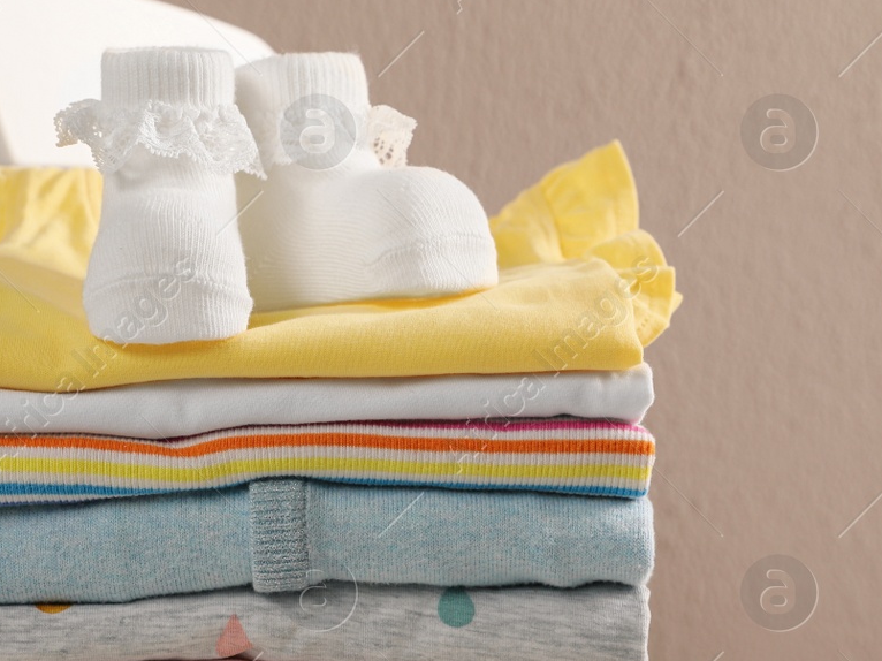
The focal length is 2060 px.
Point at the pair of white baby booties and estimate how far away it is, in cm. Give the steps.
Location: (260, 195)
Opposite edges: (58, 144), (489, 228)
Apparent size = sqrt((489 - 58)^2 + (228 - 144)^2) = 439 px
Real size: about 11.8 cm
Depth = focal length * real size / apparent size = 2060 * 11.8 / 439 = 55.4 cm
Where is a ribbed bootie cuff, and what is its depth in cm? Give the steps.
Location: (168, 75)
Opposite edges: (103, 74), (233, 80)
Apparent size = sqrt((233 - 103)^2 + (80 - 74)^2) = 130 px
Real size: about 3.5 cm
Depth = focal length * real size / apparent size = 2060 * 3.5 / 130 = 55.5 cm
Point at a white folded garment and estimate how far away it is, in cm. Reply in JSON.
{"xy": [260, 403], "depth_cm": 52.1}
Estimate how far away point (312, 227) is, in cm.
56.9
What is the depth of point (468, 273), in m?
0.56
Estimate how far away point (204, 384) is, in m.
0.53
